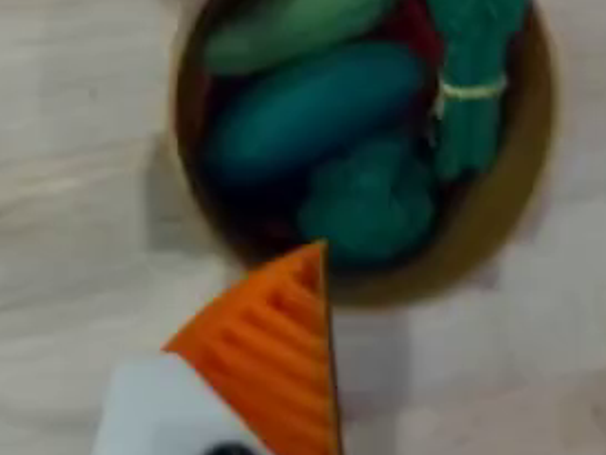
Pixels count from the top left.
range to the vegetable @ (318, 107) (centimeters): 29.8
